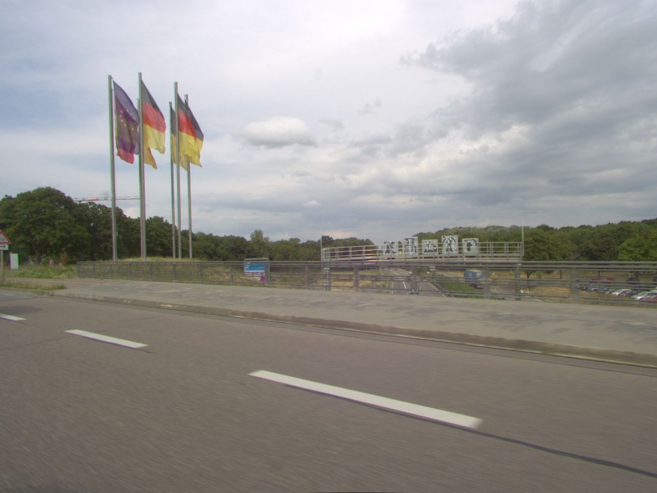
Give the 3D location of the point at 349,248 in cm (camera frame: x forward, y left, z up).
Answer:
(3644, -193, -23)

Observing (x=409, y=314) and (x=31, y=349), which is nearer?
(x=31, y=349)

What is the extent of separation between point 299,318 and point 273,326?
24.9 inches

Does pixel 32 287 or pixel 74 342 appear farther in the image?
pixel 32 287

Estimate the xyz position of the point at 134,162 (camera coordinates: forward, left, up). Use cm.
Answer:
(4859, 2243, 936)

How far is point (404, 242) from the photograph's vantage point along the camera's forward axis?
3646 cm

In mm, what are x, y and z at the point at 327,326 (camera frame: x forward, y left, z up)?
(8958, 13, -1707)

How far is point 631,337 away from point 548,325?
1392mm

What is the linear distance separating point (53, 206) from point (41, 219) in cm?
228

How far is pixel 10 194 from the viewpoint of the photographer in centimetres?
6185

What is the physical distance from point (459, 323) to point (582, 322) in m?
2.42

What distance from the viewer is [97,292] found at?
16.6 meters

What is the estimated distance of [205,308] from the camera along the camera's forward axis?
1180 centimetres

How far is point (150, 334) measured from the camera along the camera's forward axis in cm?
852

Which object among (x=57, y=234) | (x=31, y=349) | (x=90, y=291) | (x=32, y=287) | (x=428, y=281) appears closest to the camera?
(x=31, y=349)

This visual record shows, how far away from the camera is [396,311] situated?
9.83 metres

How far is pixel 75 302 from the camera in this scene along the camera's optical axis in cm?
1496

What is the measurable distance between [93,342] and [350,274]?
828 cm

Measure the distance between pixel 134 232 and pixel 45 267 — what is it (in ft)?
142

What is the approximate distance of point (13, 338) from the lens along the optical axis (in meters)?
8.15

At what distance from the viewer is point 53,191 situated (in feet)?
212

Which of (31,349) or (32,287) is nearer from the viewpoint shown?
(31,349)

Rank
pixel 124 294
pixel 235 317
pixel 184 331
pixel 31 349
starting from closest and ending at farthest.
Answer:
1. pixel 31 349
2. pixel 184 331
3. pixel 235 317
4. pixel 124 294
